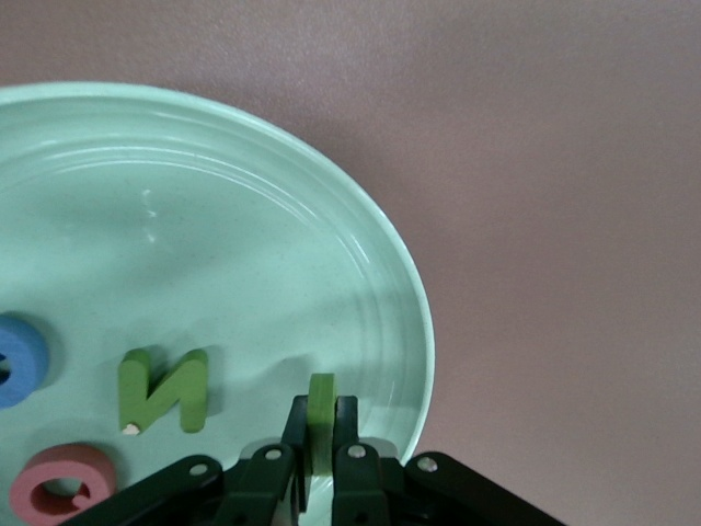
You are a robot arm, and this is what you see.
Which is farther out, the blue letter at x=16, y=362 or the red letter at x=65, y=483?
The red letter
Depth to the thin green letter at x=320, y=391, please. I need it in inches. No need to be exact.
About 6 inches
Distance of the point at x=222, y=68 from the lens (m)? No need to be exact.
About 0.13 meters
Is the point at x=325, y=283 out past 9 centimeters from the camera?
Yes
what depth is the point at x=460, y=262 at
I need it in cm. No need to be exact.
About 18 centimeters
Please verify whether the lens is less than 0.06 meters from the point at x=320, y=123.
No
